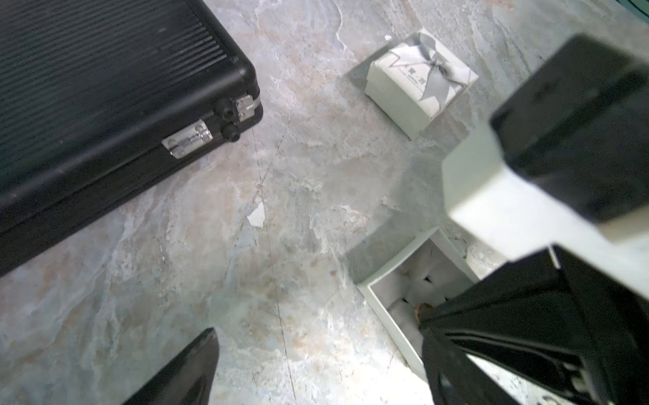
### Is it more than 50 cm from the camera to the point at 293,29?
no

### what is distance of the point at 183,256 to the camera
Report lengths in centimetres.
18.5 cm

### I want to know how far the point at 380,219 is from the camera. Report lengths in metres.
0.206 m

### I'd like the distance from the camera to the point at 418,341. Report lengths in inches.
6.3 in

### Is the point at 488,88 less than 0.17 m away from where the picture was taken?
no

